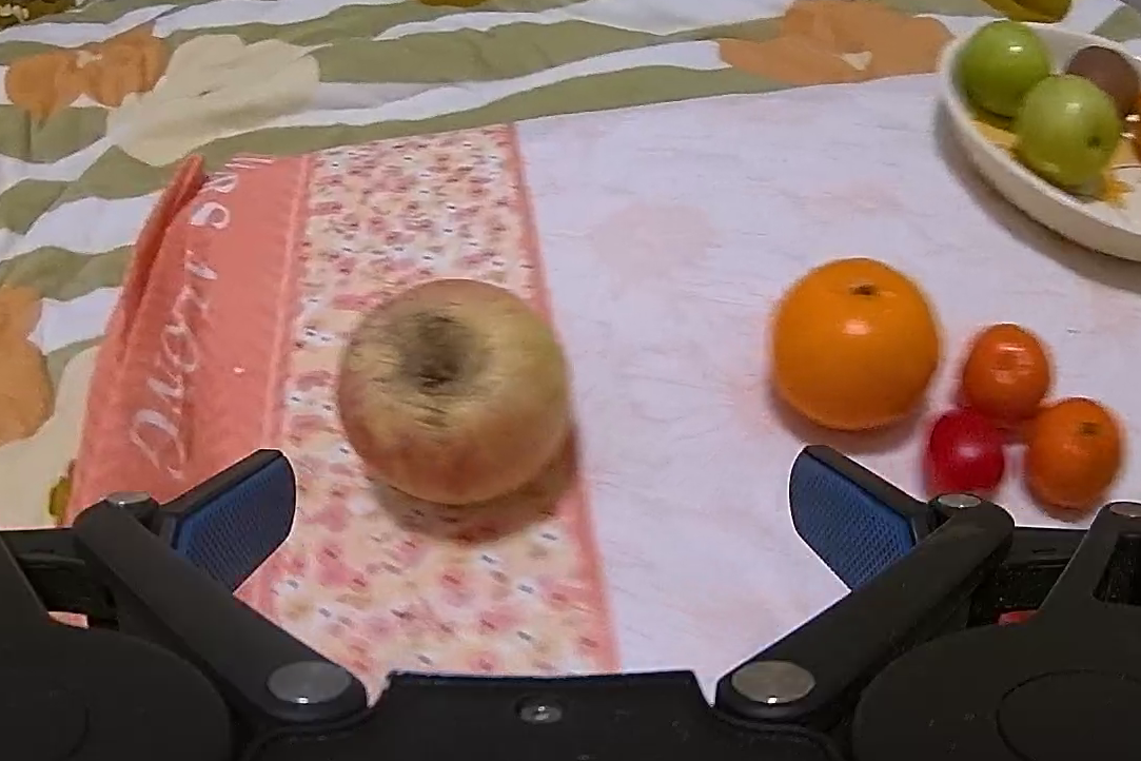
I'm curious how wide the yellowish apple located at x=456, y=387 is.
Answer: ~71 millimetres.
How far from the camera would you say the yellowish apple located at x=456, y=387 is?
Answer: ~223 millimetres.
